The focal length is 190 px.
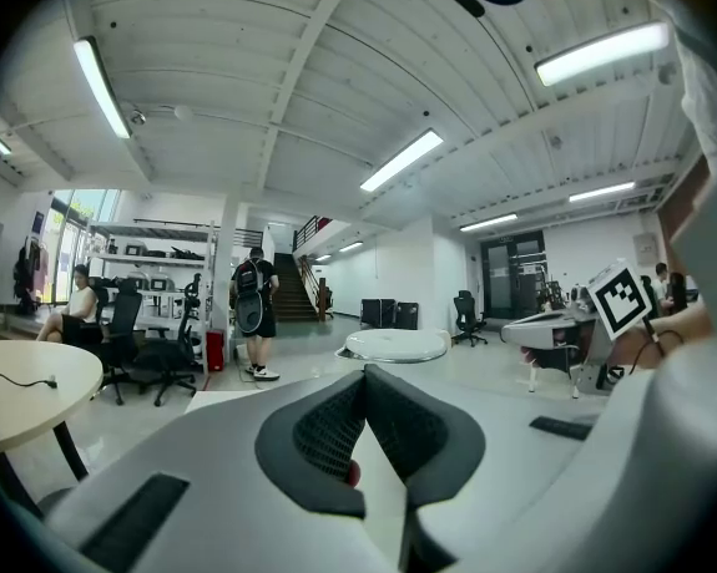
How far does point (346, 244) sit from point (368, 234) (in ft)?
2.491

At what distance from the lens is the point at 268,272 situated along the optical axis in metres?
2.150

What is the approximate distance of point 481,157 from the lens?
6.113ft

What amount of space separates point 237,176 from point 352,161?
1.758 metres

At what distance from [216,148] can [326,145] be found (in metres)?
1.409

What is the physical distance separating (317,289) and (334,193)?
2.812m

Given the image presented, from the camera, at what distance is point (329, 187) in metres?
2.804

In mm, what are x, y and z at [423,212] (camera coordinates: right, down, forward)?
(1347, -1537, 3615)

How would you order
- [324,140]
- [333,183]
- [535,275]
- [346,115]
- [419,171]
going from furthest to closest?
[535,275] → [333,183] → [419,171] → [324,140] → [346,115]

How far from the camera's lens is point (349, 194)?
3056 mm

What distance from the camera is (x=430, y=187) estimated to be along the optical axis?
270.4 cm

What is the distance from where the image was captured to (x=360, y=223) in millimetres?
3770

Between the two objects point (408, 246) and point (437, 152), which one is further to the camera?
point (408, 246)

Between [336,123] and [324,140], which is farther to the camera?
[324,140]

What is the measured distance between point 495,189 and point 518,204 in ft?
2.198

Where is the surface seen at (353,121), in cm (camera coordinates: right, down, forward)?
(-5.3, -168.1, 152.7)

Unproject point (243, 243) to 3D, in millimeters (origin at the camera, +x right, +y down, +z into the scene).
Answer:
(-4099, -1510, 6015)

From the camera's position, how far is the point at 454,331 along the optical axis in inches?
150.83

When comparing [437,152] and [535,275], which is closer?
[437,152]

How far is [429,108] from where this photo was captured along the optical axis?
129.8 centimetres

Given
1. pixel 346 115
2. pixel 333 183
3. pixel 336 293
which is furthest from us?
pixel 336 293

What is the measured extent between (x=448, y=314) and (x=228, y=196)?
14.972ft

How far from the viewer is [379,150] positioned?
1.951 meters
